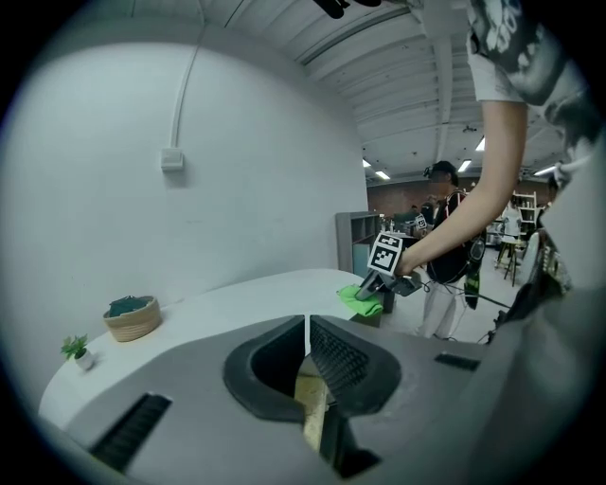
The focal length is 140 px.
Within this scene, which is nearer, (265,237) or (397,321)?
(265,237)

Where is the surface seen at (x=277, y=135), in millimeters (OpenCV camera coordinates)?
(-166, -681, 772)

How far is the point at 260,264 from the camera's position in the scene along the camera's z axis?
2.463 feet

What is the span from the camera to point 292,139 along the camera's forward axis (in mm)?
852

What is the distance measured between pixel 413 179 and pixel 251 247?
5.737 metres

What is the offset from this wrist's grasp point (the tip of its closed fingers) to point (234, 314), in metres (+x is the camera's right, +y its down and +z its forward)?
(-0.235, 0.178, 0.299)

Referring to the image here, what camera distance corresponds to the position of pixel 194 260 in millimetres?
521

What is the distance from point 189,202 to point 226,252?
278 mm

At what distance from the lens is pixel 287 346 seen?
7.9 centimetres

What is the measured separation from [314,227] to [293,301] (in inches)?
26.27

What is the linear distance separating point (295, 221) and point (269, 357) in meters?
0.875

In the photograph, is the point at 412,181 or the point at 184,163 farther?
the point at 412,181

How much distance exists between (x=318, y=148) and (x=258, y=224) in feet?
2.753

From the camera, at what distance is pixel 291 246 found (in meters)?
0.895

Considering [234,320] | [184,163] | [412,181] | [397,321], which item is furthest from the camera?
[412,181]

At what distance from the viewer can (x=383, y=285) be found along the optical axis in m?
0.351

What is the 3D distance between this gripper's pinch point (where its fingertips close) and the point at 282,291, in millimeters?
467

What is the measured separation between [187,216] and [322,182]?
94.6 cm

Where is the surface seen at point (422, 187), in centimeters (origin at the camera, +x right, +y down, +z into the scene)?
(413.0, -195.2, 391.9)

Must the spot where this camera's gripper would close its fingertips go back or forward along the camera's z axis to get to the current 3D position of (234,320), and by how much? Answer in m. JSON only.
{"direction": "forward", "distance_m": 0.267}

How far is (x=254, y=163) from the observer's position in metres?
0.687

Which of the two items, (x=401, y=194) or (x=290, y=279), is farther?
(x=401, y=194)

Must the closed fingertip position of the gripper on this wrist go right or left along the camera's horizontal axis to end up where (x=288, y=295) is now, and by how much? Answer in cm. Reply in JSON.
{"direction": "left", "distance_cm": 6.7}

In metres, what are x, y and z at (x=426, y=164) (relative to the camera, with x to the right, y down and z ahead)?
(3.927, -2.530, 3.375)

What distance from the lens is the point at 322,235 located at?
3.647ft

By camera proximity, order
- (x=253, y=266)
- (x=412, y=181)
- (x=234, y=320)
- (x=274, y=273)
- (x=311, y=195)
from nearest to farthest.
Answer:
(x=234, y=320) → (x=253, y=266) → (x=274, y=273) → (x=311, y=195) → (x=412, y=181)

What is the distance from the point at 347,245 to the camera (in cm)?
118.3
